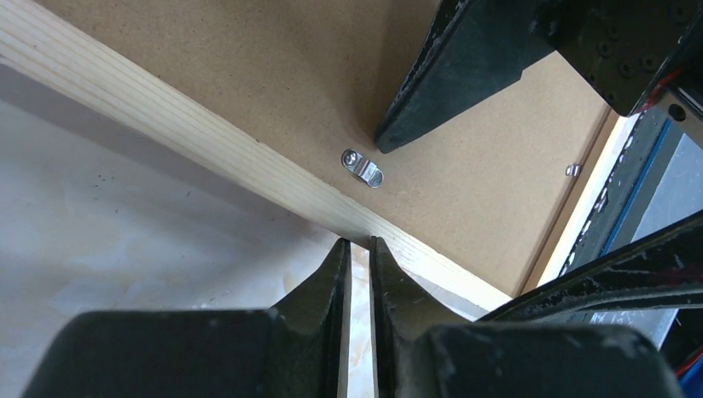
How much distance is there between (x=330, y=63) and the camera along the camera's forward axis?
0.129 metres

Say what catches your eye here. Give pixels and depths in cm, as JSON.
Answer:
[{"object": "small metal clip", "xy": [363, 168], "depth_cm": 14.8}]

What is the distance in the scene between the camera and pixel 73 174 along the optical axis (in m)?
0.104

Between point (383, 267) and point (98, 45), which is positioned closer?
point (98, 45)

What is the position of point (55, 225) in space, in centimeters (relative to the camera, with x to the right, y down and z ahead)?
(-8.3, 0.7, 10.4)

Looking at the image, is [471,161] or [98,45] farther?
[471,161]

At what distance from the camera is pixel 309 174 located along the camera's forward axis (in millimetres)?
126

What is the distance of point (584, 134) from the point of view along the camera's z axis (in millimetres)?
265

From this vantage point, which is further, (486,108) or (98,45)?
(486,108)

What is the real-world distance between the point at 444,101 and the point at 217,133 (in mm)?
80

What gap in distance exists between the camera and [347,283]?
12.0 centimetres

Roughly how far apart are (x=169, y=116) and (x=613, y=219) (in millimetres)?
417

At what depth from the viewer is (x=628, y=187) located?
36.8 centimetres

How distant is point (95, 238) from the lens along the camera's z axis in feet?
0.364

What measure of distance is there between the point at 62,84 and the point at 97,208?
3.9 cm

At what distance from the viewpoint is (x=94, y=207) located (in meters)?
0.109

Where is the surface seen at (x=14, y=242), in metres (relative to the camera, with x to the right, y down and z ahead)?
(-0.090, 0.012, 0.100)

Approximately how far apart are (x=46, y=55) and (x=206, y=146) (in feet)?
0.127
